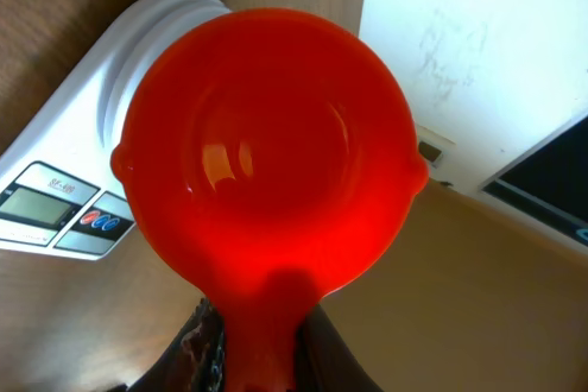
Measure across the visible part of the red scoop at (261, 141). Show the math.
True span ≈ 6.8 cm
Endpoints: (199, 26), (339, 287)
Span in the image = sqrt((339 - 199)^2 + (287 - 26)^2) = 296 px
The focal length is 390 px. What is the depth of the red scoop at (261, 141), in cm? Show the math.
Distance from the camera = focal length * true span / span in the image = 390 * 6.8 / 296 = 9.0 cm
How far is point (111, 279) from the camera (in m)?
0.407
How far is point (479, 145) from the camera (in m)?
0.799
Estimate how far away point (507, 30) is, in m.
0.527
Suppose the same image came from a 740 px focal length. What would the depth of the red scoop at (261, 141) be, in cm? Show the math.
Distance from the camera = focal length * true span / span in the image = 740 * 6.8 / 296 = 17.0 cm
